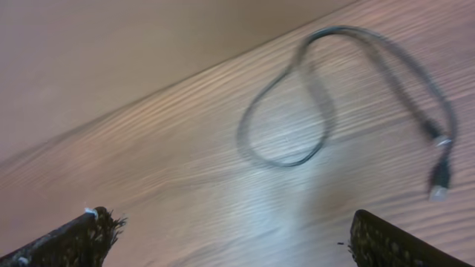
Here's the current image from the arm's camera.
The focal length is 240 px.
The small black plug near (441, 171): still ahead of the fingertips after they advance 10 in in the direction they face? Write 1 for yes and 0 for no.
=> 0
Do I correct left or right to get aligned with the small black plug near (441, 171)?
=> right
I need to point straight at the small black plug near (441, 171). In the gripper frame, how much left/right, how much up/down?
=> right: 8.9 in and down: 3.0 in
